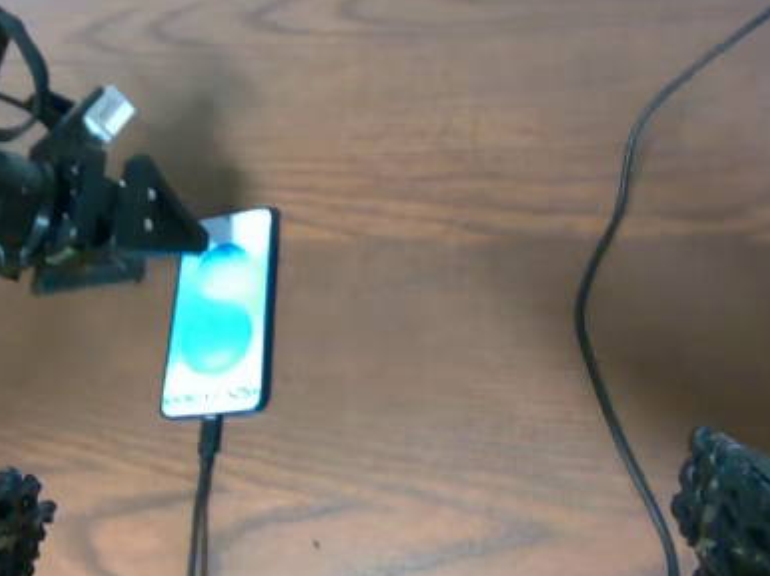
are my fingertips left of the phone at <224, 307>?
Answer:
No
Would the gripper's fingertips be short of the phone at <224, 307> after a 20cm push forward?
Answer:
Yes
